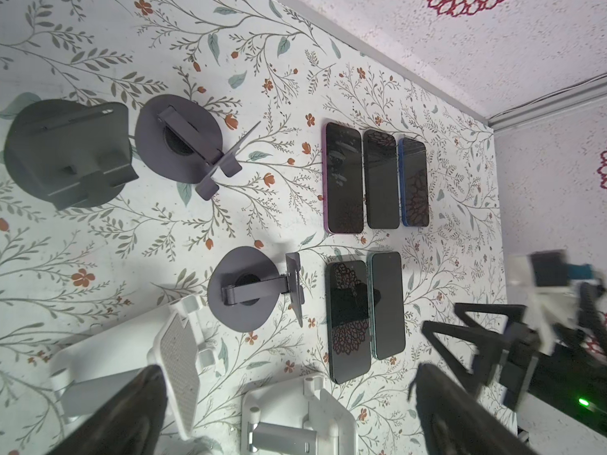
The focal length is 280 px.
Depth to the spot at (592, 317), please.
It's 0.260 metres away.
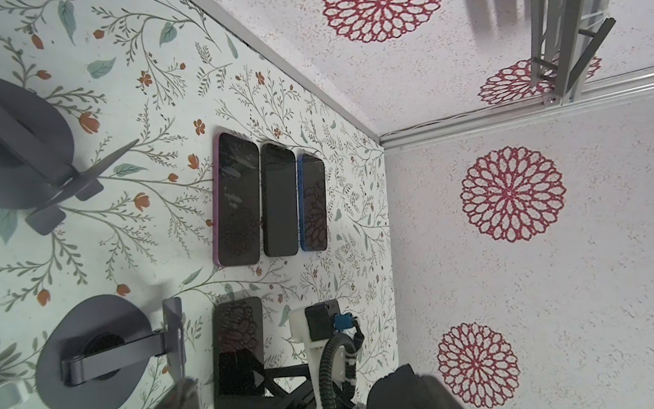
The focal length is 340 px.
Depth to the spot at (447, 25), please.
It's 0.544 metres away.
